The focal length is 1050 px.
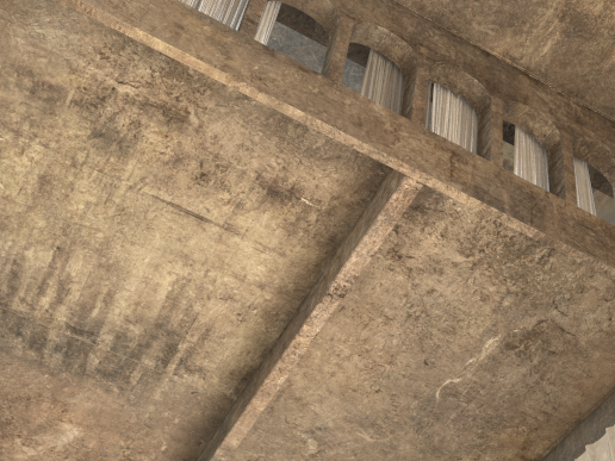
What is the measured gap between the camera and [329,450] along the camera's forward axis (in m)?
12.8

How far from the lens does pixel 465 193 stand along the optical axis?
31.0 feet

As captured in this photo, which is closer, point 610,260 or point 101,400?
point 610,260

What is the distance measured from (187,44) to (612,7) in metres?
4.74

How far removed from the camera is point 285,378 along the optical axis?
11306 millimetres

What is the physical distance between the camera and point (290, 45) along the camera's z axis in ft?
47.0

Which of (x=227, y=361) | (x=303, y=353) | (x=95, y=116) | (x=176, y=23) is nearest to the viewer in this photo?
(x=176, y=23)

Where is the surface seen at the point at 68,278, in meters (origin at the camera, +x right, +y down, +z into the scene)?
(-2.57, 0.53, 11.56)

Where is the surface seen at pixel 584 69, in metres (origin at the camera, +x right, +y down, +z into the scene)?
(3.06, -1.76, 11.62)

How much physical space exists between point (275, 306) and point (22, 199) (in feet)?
9.24

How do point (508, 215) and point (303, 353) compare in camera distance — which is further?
point (303, 353)

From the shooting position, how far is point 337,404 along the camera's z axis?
12.3m

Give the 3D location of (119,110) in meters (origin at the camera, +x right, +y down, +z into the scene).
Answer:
(-1.74, -1.10, 10.13)

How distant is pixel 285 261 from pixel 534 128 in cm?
305

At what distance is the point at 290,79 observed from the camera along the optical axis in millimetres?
9447

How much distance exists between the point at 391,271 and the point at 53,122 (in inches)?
142

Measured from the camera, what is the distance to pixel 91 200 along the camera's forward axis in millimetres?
10852

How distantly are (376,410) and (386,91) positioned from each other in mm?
3821

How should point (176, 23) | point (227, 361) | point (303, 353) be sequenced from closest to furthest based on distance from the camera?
point (176, 23) < point (303, 353) < point (227, 361)

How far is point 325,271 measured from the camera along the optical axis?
35.7 ft

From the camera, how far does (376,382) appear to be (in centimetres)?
1195

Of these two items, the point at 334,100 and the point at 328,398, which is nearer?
the point at 334,100

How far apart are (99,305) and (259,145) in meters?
2.94
